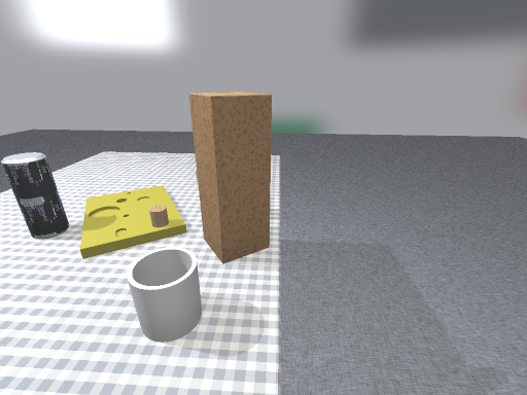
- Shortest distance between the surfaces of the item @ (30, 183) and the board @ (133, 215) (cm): 2.5
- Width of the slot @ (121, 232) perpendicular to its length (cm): 1.6
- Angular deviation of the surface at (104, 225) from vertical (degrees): 90
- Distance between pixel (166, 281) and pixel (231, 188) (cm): 13.4
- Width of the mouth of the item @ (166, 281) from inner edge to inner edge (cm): 5.7
